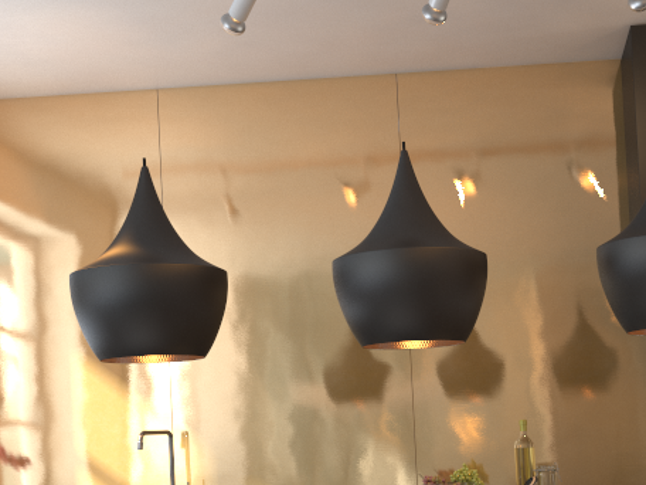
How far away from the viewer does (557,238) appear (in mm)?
5467

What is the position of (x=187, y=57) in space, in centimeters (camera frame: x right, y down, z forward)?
(-55, -75, 540)

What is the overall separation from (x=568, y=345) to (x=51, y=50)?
245cm

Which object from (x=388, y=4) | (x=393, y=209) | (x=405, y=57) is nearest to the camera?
(x=393, y=209)

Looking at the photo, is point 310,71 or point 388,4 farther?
point 310,71

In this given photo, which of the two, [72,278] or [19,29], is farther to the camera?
[19,29]

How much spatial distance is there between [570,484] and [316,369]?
122 cm

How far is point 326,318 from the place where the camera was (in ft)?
18.3

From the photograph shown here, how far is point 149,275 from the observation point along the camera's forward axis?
3228mm

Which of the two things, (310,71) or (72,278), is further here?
(310,71)

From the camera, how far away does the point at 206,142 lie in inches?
227

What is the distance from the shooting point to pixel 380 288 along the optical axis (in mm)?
3147

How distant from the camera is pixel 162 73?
5.61 m

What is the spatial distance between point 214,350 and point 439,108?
146 cm

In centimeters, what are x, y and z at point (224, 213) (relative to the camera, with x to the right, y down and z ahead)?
(-43, -12, 571)

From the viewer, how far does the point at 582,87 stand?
5.55 metres

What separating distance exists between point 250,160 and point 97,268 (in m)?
2.52

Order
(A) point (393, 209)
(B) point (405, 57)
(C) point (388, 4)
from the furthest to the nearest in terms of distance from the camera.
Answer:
(B) point (405, 57), (C) point (388, 4), (A) point (393, 209)

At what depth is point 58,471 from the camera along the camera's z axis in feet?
18.5

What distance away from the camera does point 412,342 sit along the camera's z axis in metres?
3.45

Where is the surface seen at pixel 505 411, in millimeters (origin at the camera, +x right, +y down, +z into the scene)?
(790, 733, 5385)

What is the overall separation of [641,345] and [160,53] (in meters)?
2.35

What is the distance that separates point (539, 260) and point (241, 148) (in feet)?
4.64
